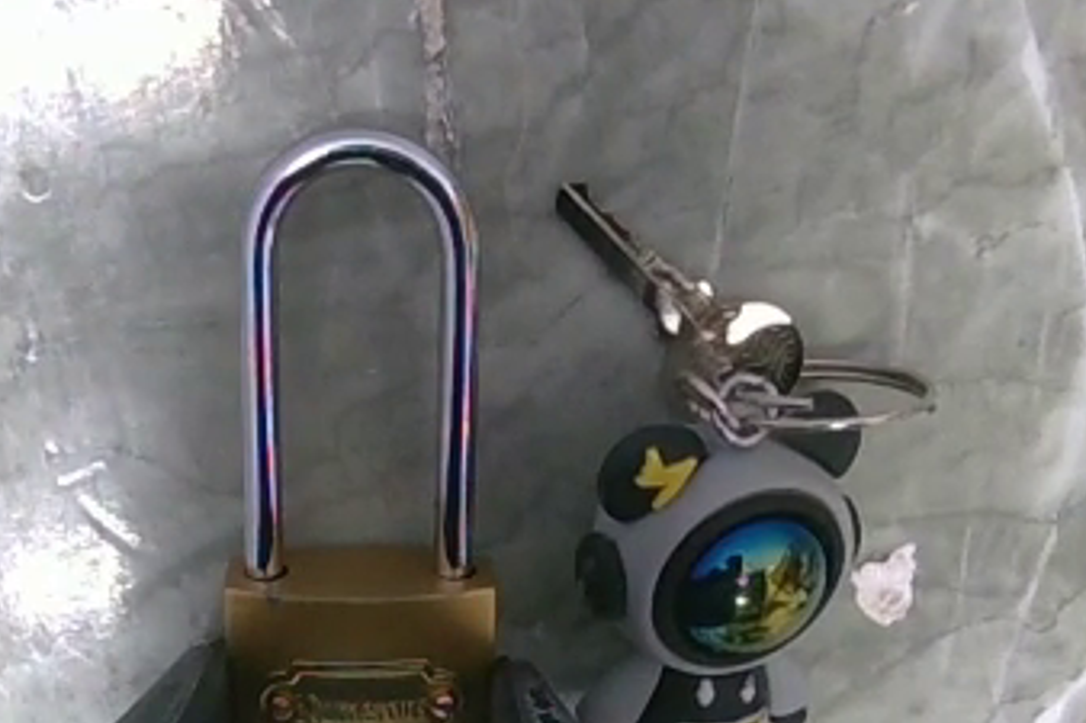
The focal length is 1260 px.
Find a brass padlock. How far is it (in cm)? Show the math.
Position in the image: (358, 644)
Opposite edges: (245, 462), (473, 462)
Span in the image = 473 − 245 = 228 px
True span ≈ 2.5 cm
Distance = focal length × true span ÷ span in the image = 1260 × 2.5 ÷ 228 = 13.8 cm
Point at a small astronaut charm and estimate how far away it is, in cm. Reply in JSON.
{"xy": [718, 554], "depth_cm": 12.5}
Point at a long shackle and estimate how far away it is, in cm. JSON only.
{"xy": [332, 152], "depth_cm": 12.5}
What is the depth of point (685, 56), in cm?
12.7
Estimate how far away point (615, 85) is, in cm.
12.8
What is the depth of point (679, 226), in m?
0.134
